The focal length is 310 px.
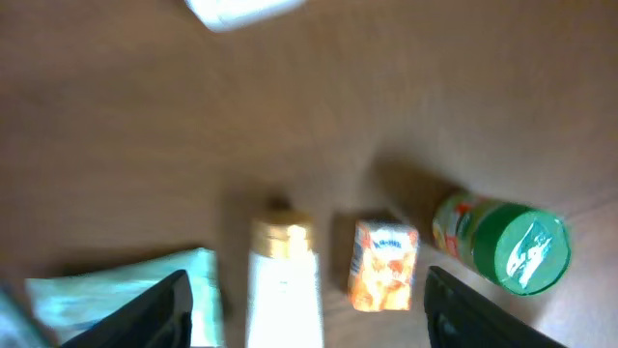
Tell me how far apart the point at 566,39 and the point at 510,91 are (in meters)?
0.080

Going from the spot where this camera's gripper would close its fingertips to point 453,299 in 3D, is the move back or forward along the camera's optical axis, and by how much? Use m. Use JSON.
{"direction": "back", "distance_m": 0.019}

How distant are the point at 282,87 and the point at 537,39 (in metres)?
0.257

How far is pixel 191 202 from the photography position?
10.50 inches

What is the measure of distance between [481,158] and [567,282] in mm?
179

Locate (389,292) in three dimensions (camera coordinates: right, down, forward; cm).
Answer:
(7.0, 10.4, 27.6)

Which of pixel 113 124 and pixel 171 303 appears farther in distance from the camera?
pixel 113 124

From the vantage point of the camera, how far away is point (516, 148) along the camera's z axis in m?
0.313

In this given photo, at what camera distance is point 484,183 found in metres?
0.311

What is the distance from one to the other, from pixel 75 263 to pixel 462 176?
353mm

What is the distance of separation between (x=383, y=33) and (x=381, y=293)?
23.1 cm

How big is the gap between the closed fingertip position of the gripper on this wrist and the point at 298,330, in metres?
0.186

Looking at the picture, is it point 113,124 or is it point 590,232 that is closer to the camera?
point 113,124

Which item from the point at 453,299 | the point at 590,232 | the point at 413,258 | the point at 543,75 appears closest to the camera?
the point at 453,299

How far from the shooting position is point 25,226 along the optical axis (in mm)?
247

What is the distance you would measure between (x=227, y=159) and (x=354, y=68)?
5.41 inches

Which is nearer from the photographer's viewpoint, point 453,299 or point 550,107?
point 453,299

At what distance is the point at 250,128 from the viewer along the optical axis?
0.881ft

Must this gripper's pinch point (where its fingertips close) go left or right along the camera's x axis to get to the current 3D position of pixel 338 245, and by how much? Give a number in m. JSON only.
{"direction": "right", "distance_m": 0.027}

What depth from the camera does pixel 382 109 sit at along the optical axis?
11.27 inches

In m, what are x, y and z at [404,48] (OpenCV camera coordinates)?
(0.086, -0.114, 0.284)

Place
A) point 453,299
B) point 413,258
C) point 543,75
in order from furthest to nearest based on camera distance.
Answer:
point 543,75
point 413,258
point 453,299

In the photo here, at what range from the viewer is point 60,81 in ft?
0.791

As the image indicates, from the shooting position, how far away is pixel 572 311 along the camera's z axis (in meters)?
0.345

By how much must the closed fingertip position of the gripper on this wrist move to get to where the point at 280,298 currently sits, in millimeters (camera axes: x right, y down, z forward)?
(-22, 61, 145)

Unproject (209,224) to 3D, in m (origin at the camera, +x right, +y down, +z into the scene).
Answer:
(-0.087, 0.043, 0.271)

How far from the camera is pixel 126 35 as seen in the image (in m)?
0.246
